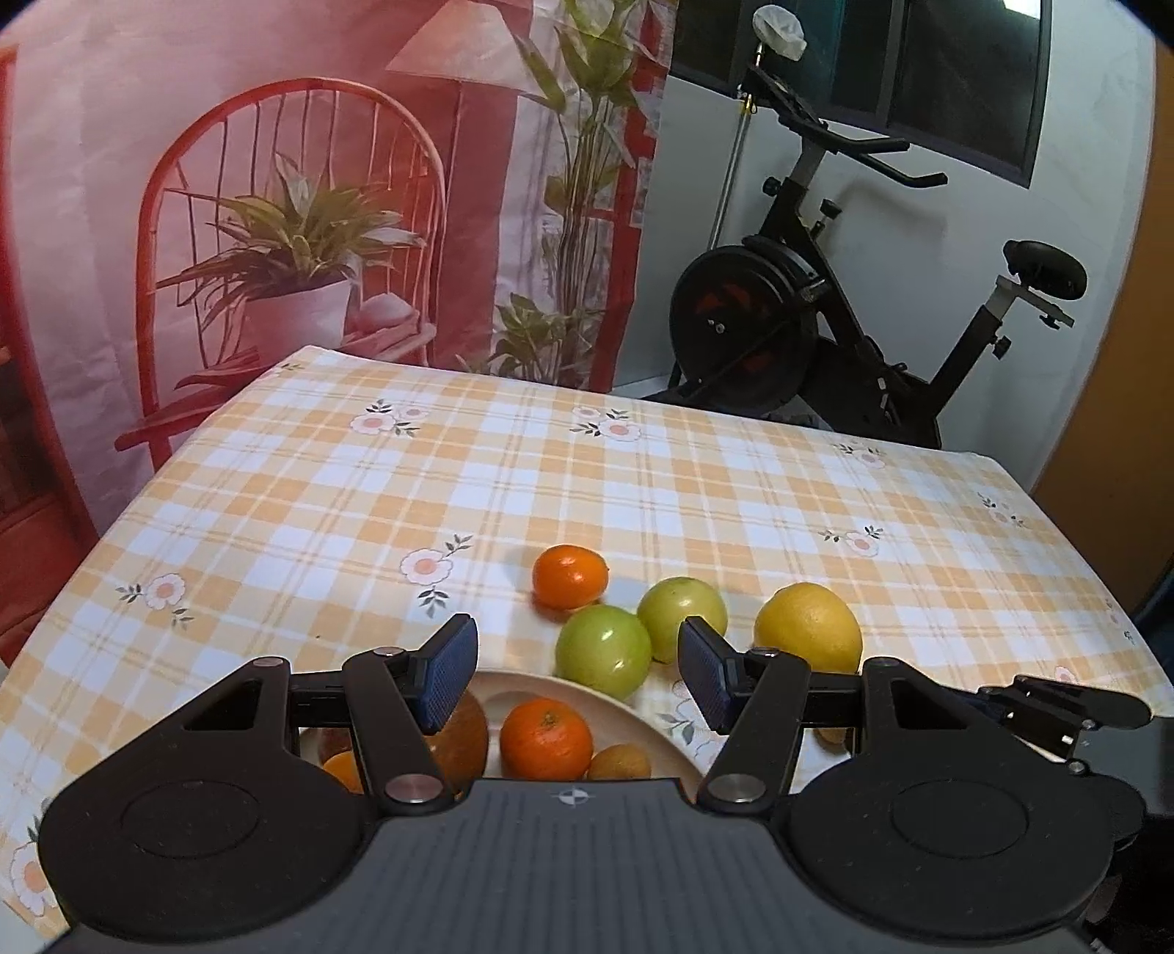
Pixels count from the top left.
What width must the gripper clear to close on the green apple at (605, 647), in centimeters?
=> 4.4
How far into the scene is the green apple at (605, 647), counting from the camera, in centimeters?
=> 23.6
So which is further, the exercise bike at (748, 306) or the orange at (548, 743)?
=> exercise bike
